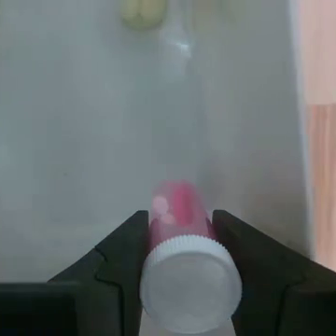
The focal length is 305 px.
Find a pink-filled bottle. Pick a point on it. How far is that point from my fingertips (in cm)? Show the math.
Where the fingertips would meet: pixel (180, 221), depth ≈ 10.9 cm
Pink-filled bottle: pixel (188, 274), depth ≈ 7.1 cm
Ahead = object depth - fingertip depth = 7.1 - 10.9 = -3.8 cm
Right of the fingertips ≈ -0.2 cm
Down from the fingertips ≈ 0.6 cm
Total distance = √(ahead² + right² + down²) = √((-3.8)² + (-0.2)² + 0.6²) = 3.9 cm
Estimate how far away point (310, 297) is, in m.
0.052
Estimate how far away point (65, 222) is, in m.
0.151
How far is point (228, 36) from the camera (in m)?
0.136
